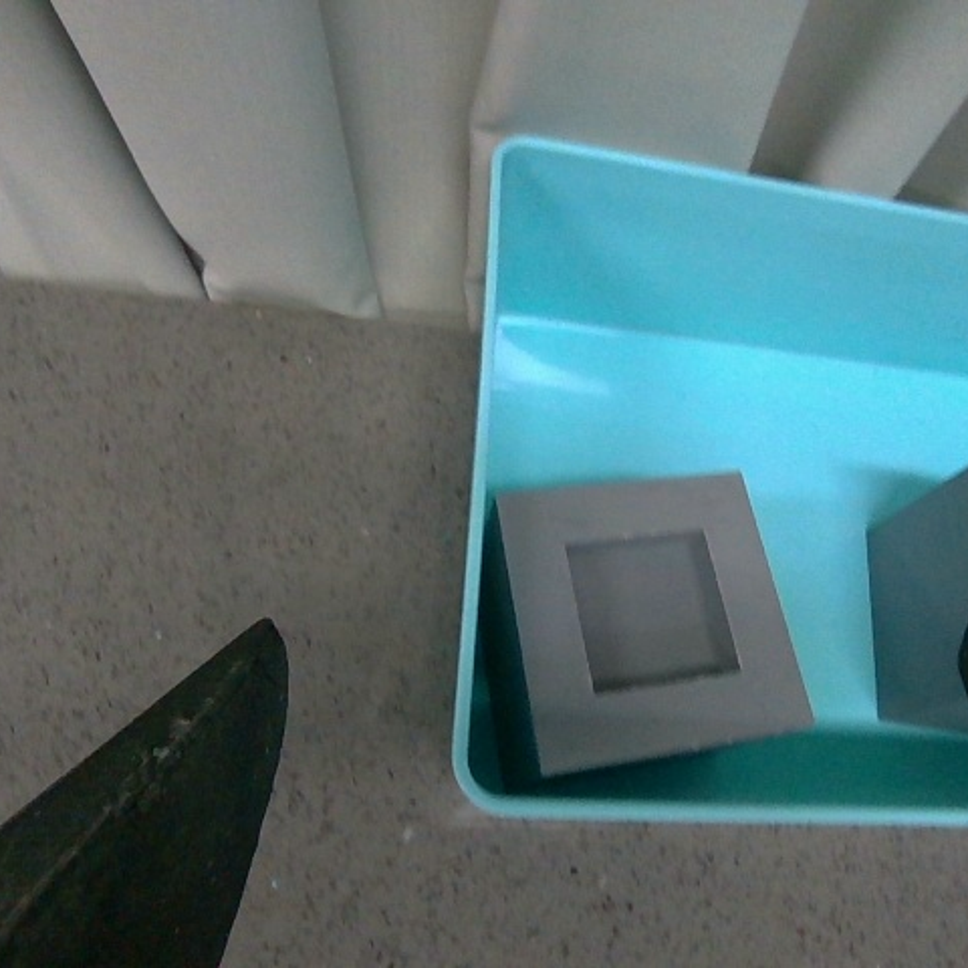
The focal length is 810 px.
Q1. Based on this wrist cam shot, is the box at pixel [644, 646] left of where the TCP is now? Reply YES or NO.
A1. NO

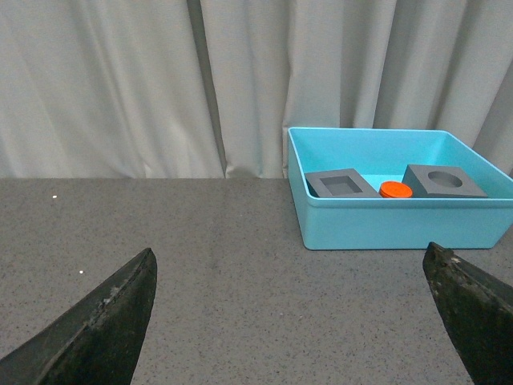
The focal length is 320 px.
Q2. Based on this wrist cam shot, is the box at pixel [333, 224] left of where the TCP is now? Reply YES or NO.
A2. NO

